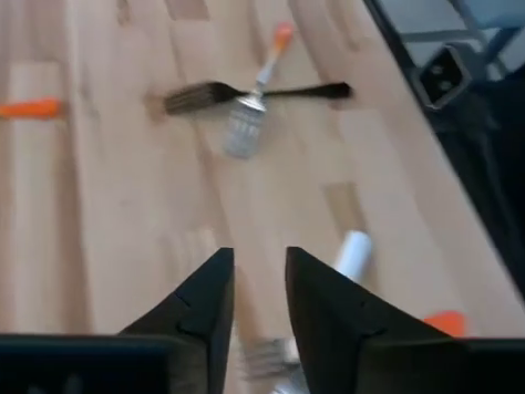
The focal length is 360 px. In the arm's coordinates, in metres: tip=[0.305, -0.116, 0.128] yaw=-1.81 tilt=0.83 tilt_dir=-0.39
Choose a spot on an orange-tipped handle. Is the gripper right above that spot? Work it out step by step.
Orange-tipped handle: pixel (43, 109)
Where the gripper would land: (215, 328)
Gap right in the picture ≈ -0.136 m
Gap up in the picture ≈ 0.157 m
Picture right, in the arm's axes = (cos(yaw), sin(yaw)) = (cos(-1.81), sin(-1.81)) = (-0.237, -0.972)
Picture up, in the arm's axes = (-sin(yaw), cos(yaw)) = (0.972, -0.237)
Move = gap right × picture right + gap up × picture up = -0.136 × (-0.237, -0.972) + 0.157 × (0.972, -0.237) = (0.185, 0.095) m
Target = tip + move = (0.305, -0.116) + (0.185, 0.095) = (0.490, -0.021) m
Length of the move = √(0.185² + 0.095²) = 0.208 m
Lined up (within 0.02 m)? 0.208 ≥ 0.02, so no
